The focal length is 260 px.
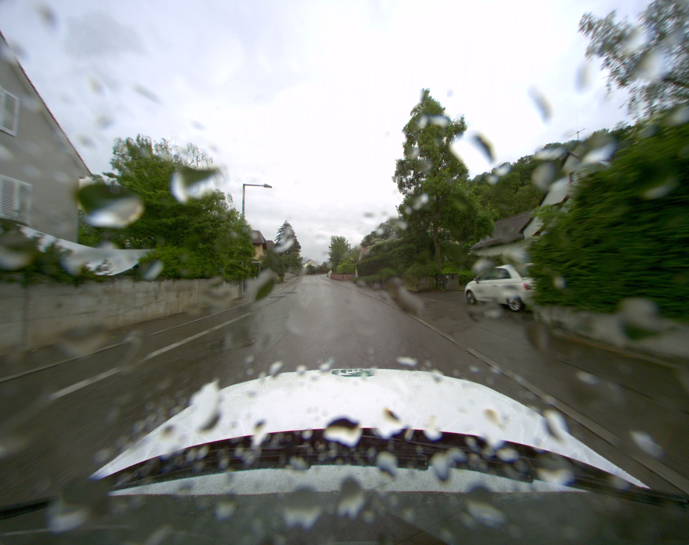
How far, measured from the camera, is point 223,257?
14.5 metres

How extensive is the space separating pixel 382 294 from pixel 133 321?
495 inches

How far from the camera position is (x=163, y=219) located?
34.7ft

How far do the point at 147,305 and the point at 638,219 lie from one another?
12566 mm

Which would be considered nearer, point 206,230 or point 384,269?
point 206,230

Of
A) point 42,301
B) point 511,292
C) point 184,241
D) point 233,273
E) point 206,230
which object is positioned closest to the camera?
point 42,301

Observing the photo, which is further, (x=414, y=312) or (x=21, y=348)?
(x=414, y=312)

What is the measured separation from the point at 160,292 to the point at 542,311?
12.1 metres

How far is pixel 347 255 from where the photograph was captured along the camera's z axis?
6499cm

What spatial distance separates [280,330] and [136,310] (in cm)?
517

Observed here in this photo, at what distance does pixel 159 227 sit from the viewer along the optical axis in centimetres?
1075

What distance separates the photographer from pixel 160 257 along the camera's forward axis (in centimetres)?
1023

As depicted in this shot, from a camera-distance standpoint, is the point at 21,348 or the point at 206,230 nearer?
the point at 21,348

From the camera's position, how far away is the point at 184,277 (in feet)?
36.2

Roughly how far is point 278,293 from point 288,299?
561 centimetres

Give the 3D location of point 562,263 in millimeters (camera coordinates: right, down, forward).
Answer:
(4449, -148, 5390)

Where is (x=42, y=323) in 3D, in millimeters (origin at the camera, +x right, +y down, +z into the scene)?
(-6787, 1146, 5701)

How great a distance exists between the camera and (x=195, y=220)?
11.1m

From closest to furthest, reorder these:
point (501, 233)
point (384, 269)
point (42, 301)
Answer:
point (42, 301)
point (384, 269)
point (501, 233)

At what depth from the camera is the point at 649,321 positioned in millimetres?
4060

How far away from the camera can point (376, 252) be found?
103 feet

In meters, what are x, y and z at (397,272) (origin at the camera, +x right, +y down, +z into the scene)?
(3.83, 0.13, 20.63)

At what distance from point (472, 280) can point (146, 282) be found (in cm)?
1201
